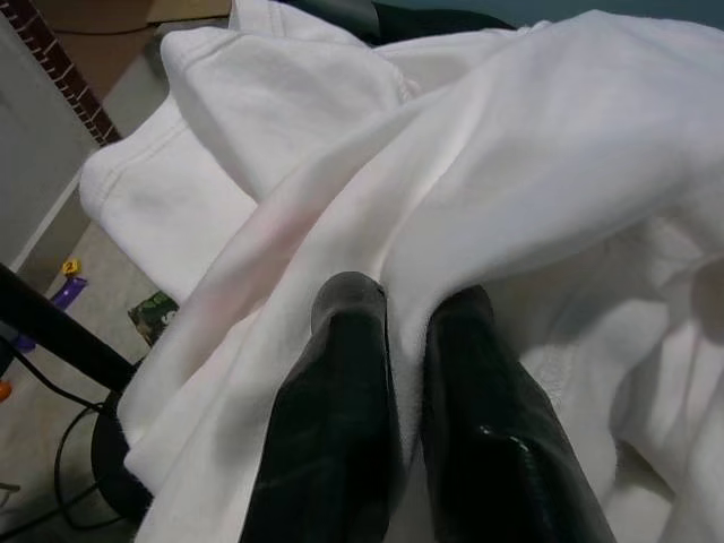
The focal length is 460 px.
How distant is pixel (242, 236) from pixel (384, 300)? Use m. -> About 0.053 m.
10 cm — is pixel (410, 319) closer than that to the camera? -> Yes
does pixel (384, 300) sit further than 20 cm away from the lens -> No
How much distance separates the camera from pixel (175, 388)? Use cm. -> The depth is 11.7 cm.
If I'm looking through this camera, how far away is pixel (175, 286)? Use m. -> 0.142 m, roughly.
